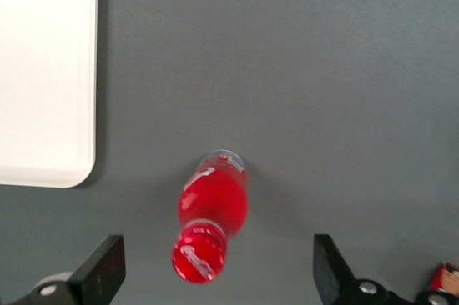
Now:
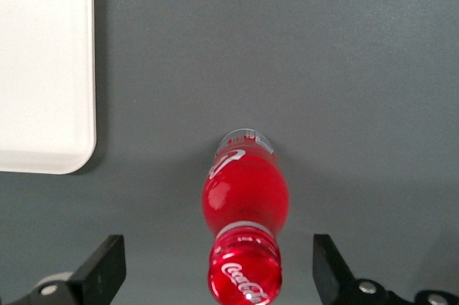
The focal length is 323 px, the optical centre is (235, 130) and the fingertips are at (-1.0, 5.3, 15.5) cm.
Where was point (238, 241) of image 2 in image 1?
[194, 231]
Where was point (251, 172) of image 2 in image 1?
[216, 185]
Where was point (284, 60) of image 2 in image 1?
[255, 92]
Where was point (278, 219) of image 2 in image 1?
[234, 221]
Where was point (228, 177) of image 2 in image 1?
[197, 188]
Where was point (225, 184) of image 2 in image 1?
[194, 193]
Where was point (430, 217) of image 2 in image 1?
[383, 227]
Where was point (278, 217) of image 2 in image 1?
[234, 220]
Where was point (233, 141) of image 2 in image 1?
[209, 160]
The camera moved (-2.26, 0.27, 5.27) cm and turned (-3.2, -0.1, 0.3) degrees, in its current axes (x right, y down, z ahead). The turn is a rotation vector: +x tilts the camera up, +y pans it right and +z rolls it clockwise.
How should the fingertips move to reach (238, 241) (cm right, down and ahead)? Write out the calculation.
Same point in image 1: (194, 231)
Lens distortion: small
Corrected for the turn = (194, 231) rotated by (3.2, 0.1, -0.3) degrees = (196, 212)
Shift in x = 196 - 238 = -42 px
Pixels from centre = 196 - 235 = -39 px
Depth = (focal length × move right - pixels from centre × move ahead) / shift = (323 × (-2.26) - (-39) × 5.27) / (-42) = (-729.98 - (-205.53)) / (-42) = -524.45 / (-42) = 12.5 cm
Right of the camera = (x - centre x) × depth / focal length = (238 - 235) × 12.5 / 323 = 0.1 cm
Down from the camera = (y - centre y) × depth / focal length = (241 - 130) × 12.5 / 323 = 4.3 cm
From the fingertips = (right, down, depth) - fingertips = (0.1, 4.3, 12.5) - (-1.0, 5.3, 15.5) = (1.1, -1.0, -3.0) cm
Between the fingers? maybe
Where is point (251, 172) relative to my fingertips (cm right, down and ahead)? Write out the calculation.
Same point in image 1: (216, 185)
Lens distortion: small
Corrected for the turn = (216, 185) rotated by (3.2, 0.1, -0.3) degrees = (217, 167)
Shift in x = 217 - 251 = -34 px
Pixels from centre = 217 - 235 = -18 px
Depth = (focal length × move right - pixels from centre × move ahead) / shift = (323 × (-2.26) - (-18) × 5.27) / (-34) = (-729.98 - (-94.86)) / (-34) = -635.12 / (-34) = 18.7 cm
Right of the camera = (x - centre x) × depth / focal length = (251 - 235) × 18.7 / 323 = 0.9 cm
Down from the camera = (y - centre y) × depth / focal length = (172 - 130) × 18.7 / 323 = 2.4 cm
From the fingertips = (right, down, depth) - fingertips = (0.9, 2.4, 18.7) - (-1.0, 5.3, 15.5) = (1.9, -2.9, 3.2) cm
Between the fingers? no
